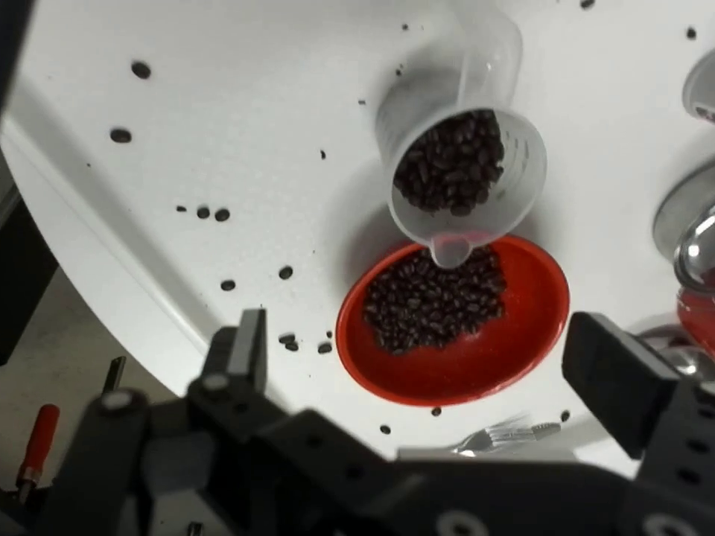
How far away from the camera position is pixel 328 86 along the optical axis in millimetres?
333

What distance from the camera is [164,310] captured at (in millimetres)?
385

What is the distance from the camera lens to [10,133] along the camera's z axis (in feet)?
1.007

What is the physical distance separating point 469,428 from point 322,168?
318mm

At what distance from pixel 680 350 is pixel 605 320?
394mm

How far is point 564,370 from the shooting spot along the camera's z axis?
16.9cm

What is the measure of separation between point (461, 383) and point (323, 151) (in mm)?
213

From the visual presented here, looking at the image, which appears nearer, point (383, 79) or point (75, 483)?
point (75, 483)

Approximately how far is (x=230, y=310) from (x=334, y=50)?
8.22 inches

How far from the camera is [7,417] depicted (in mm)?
1465

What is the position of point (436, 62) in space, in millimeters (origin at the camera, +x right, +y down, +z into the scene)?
(47, -124, 335)

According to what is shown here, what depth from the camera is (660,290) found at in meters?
0.473

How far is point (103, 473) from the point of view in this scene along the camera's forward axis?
86mm

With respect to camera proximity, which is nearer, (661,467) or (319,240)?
(661,467)

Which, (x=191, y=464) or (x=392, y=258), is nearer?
(x=191, y=464)

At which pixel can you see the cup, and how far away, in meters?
(523, 159), 0.310 meters

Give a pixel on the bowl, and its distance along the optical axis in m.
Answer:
(505, 354), 0.433 m

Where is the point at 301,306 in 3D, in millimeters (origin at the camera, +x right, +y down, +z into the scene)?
(-45, 30, 430)

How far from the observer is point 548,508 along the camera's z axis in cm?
9.0
